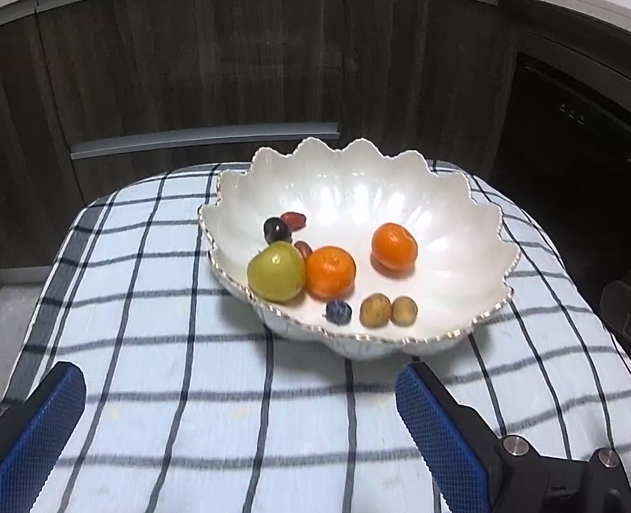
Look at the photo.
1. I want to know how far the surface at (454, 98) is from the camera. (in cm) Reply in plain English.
The surface at (454, 98) sits about 77.8 cm away.
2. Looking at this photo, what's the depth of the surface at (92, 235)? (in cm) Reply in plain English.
Roughly 37.3 cm from the viewpoint.
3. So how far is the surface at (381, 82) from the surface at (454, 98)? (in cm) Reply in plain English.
It's about 18.4 cm.
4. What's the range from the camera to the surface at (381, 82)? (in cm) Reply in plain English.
73.1 cm from the camera.
